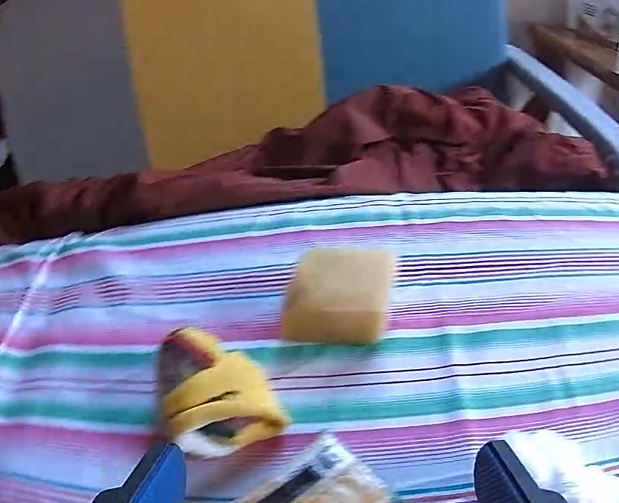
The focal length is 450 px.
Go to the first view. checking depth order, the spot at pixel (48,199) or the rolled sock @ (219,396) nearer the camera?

rolled sock @ (219,396)

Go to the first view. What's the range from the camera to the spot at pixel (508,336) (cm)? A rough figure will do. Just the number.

26

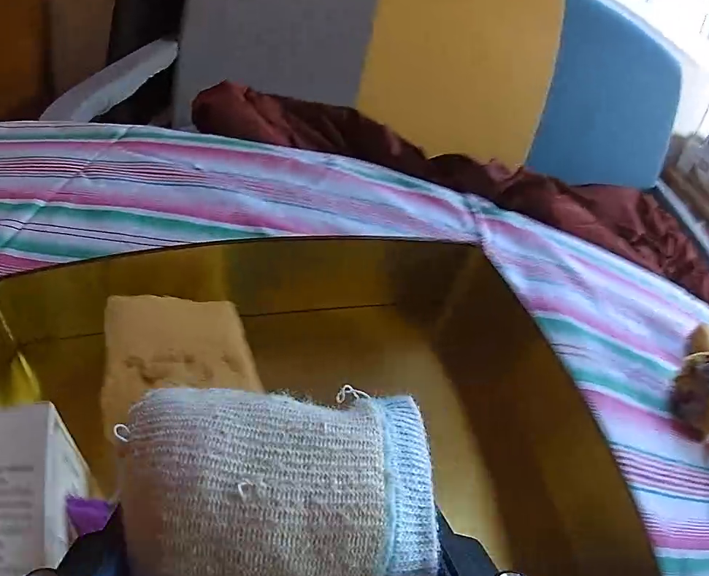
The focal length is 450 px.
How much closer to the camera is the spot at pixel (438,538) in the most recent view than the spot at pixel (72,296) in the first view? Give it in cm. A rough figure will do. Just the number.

26

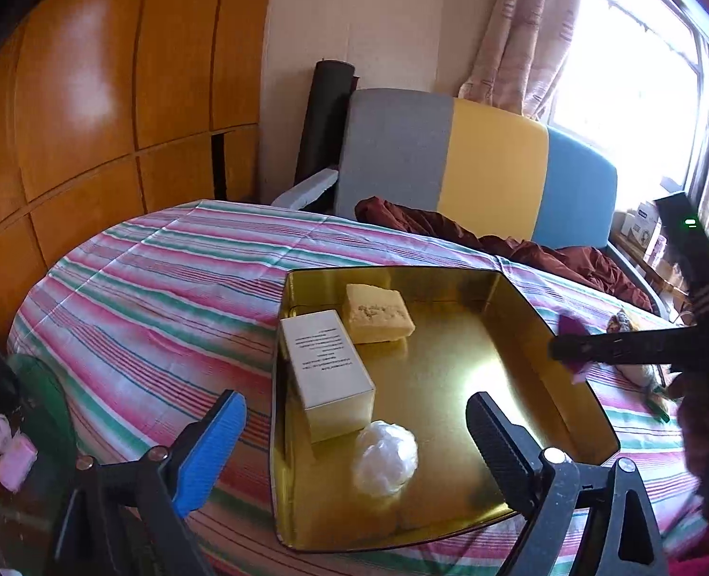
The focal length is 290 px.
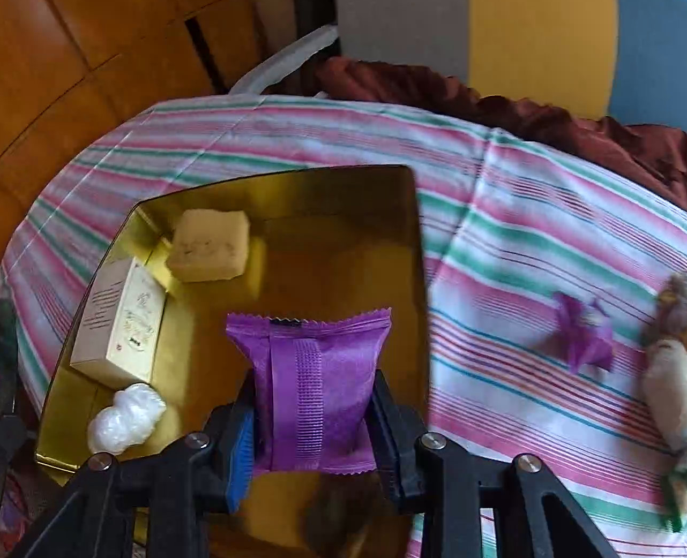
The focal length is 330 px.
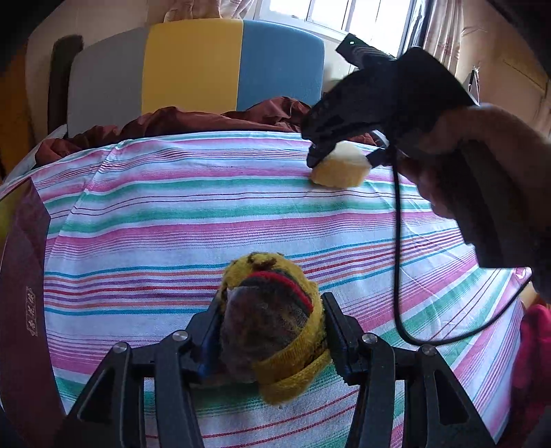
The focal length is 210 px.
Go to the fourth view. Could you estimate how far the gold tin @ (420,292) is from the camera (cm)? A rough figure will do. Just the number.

18

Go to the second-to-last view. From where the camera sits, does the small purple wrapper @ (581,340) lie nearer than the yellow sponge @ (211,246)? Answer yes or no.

yes

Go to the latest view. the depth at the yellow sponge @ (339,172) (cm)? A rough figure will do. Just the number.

22

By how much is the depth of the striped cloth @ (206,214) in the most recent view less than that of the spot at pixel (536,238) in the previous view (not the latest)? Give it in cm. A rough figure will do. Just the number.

7

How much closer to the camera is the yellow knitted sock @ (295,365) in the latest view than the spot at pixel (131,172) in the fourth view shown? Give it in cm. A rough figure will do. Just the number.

35

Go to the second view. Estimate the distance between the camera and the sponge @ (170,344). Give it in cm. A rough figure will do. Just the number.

18

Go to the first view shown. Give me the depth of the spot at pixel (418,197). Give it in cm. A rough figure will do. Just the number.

39

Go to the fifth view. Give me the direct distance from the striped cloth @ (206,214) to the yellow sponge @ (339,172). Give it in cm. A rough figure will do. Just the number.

15

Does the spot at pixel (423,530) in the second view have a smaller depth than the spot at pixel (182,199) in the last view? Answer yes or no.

yes

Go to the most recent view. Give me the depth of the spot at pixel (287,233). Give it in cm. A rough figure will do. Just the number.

17

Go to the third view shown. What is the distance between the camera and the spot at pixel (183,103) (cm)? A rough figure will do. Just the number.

70

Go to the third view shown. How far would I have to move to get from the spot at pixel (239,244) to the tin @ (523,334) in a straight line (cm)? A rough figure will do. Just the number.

44

